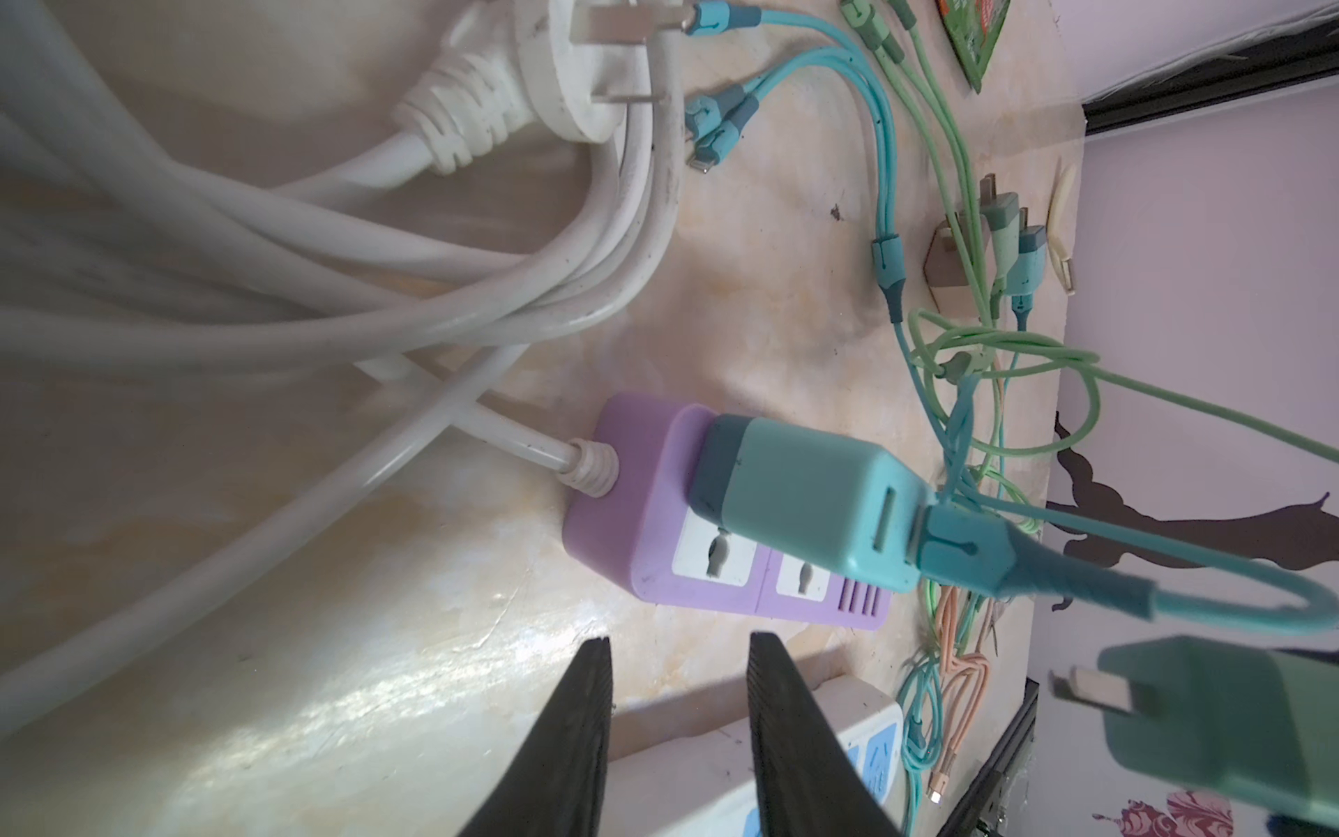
Which direction should the white power strip located at (676, 789) be pushed, toward the camera or away from the camera, so it ends up the same distance from the lens as the teal charger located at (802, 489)? -> toward the camera
Pulled directly away from the camera, would the white power strip located at (676, 789) lead the way ahead of the teal charger? -> yes
